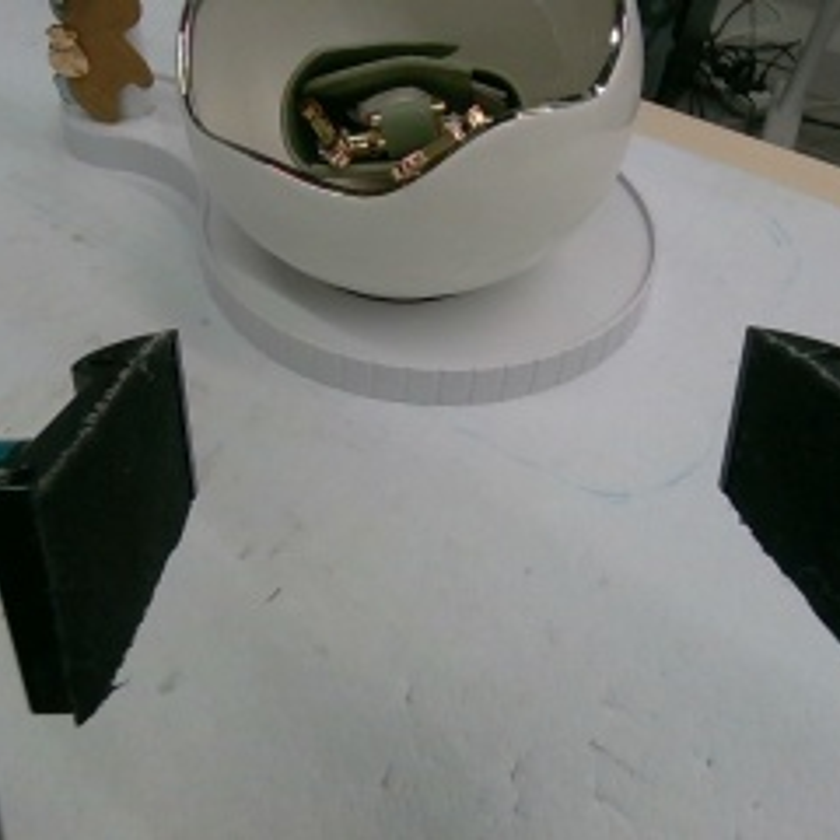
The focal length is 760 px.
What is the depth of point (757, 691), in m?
0.183
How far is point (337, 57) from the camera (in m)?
0.195
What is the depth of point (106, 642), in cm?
8.1
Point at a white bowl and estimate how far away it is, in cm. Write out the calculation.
Pixel: (446, 236)
Edges: (194, 148), (624, 148)
Size in the image = 624 − 194 = 430 px
Actual size ≈ 11.8 cm
Distance = focal length × actual size / size in the image = 760 × 11.8 / 430 = 20.9 cm
